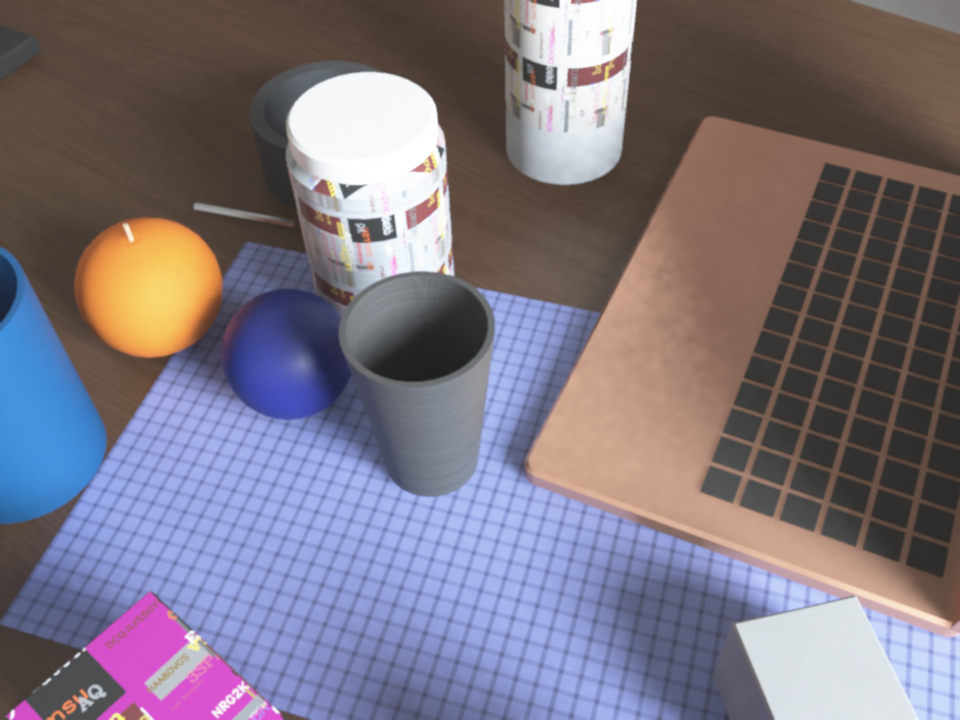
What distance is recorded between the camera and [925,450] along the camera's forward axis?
495 mm

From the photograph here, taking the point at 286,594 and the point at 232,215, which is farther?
the point at 232,215

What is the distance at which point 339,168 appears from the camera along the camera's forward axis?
19.00 inches

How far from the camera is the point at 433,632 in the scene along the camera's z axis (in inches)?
17.89

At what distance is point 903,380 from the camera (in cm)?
52.3

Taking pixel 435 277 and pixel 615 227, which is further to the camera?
pixel 615 227

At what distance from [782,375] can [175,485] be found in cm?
31.4

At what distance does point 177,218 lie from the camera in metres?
0.637

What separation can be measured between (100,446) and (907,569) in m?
0.392

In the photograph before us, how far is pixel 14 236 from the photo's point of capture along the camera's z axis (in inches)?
24.84

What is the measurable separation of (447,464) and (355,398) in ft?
0.285

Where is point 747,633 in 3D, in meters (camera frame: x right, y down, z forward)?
(0.104, 0.106, 0.395)

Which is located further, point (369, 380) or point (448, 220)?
point (448, 220)

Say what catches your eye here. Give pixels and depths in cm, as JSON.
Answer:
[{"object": "jar", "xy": [368, 182], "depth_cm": 48.9}, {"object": "laptop", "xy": [783, 372], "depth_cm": 52.8}]

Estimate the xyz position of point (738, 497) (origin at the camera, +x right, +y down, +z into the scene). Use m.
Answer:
(0.122, 0.065, 0.481)

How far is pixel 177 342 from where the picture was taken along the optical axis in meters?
0.535

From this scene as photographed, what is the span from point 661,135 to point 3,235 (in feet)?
1.394

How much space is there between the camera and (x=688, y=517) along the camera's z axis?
18.69 inches
